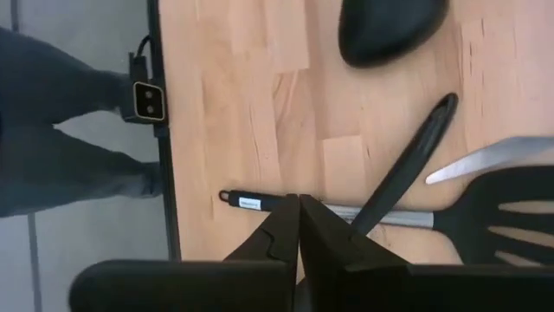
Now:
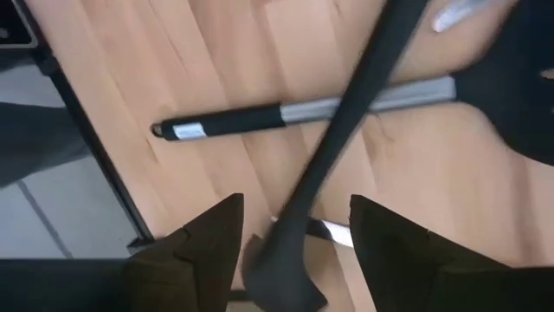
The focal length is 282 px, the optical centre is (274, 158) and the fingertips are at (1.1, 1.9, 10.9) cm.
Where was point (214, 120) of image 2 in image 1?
[270, 200]
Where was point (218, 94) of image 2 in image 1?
[277, 183]
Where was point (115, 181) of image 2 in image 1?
[171, 222]
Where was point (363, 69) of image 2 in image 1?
[378, 195]
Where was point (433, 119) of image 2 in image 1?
[418, 237]
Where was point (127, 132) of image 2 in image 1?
[199, 190]
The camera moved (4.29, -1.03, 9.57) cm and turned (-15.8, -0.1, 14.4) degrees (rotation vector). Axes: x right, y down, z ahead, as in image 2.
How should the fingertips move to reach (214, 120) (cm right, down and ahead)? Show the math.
Same point in image 1: (270, 200)
Lens distortion: small
Without the rotation = (270, 200) rotated by (15.8, 0.1, -14.4) degrees = (271, 122)
Shift in x = 271 - 214 = 57 px
Pixels from centre = 271 - 274 = -3 px
Depth = (focal length × move right - pixels from centre × move ahead) / shift = (282 × 4.29 - (-3) × 9.57) / 57 = (1209.78 - (-28.71)) / 57 = 1238.49 / 57 = 21.7 cm
Right of the camera = (x - centre x) × depth / focal length = (214 - 274) × 21.7 / 282 = -4.6 cm
Down from the camera = (y - centre y) × depth / focal length = (120 - 158) × 21.7 / 282 = -2.9 cm
From the fingertips = (right, down, depth) - fingertips = (-4.6, -2.9, 21.7) - (1.1, 1.9, 10.9) = (-5.7, -4.8, 10.8) cm
Is that point where the fingertips would close? no
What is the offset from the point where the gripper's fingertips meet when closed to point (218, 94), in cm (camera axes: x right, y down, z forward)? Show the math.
Same point in image 1: (277, 183)
Lens distortion: small
Without the rotation = (277, 183) rotated by (15.8, 0.1, -14.4) degrees = (274, 104)
Shift in x = 274 - 218 = 56 px
Pixels from centre = 274 - 274 = 0 px
Depth = (focal length × move right - pixels from centre × move ahead) / shift = (282 × 4.29 - 0 × 9.57) / 56 = (1209.78 - 0) / 56 = 1209.78 / 56 = 21.6 cm
Right of the camera = (x - centre x) × depth / focal length = (218 - 274) × 21.6 / 282 = -4.3 cm
Down from the camera = (y - centre y) × depth / focal length = (94 - 158) × 21.6 / 282 = -4.9 cm
From the fingertips = (right, down, depth) - fingertips = (-4.3, -4.9, 21.6) - (1.1, 1.9, 10.9) = (-5.4, -6.8, 10.7) cm
Is that point where the fingertips would close? no
